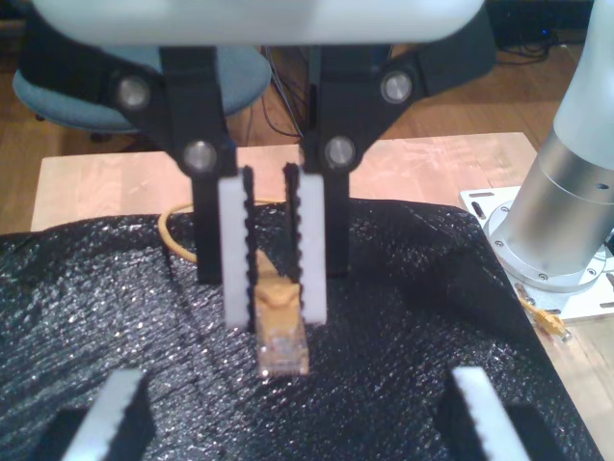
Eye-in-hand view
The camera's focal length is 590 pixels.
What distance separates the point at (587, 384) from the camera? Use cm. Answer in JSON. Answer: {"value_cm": 51.4}
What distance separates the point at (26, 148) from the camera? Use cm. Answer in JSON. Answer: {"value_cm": 183.2}
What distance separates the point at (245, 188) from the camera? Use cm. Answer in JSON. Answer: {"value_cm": 14.6}
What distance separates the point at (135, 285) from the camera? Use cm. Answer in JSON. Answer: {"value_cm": 44.7}
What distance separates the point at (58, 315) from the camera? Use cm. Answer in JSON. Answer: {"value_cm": 42.6}
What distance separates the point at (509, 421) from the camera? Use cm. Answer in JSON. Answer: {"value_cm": 10.7}
